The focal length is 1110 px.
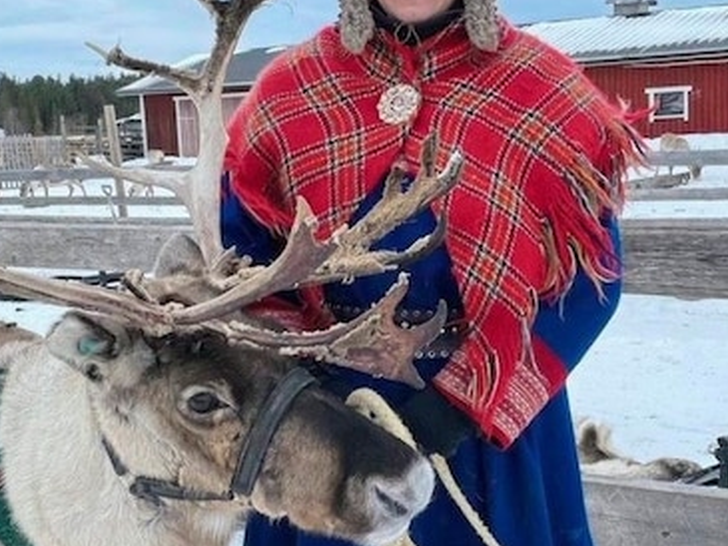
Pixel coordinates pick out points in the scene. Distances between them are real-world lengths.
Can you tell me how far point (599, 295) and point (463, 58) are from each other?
48 cm

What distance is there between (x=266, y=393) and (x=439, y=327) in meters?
0.30

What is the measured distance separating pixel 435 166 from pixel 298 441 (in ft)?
1.61

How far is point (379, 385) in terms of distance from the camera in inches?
77.2

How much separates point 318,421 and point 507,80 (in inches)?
26.7

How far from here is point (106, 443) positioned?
6.27 ft

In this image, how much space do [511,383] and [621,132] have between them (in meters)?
0.48

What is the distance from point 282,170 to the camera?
2010mm

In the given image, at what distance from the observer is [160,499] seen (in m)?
1.88

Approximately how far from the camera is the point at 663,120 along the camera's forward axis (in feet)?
91.7

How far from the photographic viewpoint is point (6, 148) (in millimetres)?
28805

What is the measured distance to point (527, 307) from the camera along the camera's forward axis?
6.09 ft

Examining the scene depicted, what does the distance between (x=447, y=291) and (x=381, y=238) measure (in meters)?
0.17

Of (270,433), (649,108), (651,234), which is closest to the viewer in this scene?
(270,433)

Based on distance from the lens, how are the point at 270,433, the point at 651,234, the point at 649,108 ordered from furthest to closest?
the point at 651,234
the point at 649,108
the point at 270,433

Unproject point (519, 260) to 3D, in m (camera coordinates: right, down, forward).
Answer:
(0.26, -0.02, 1.85)

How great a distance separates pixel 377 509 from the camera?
1.64 meters

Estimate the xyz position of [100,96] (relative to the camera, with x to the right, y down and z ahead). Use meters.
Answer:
(-13.42, -8.99, 56.14)

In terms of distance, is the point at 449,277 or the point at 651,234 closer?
the point at 449,277

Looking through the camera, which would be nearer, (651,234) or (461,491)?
(461,491)

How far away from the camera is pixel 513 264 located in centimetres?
185

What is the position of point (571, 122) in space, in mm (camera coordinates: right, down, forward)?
(350, -255, 1908)
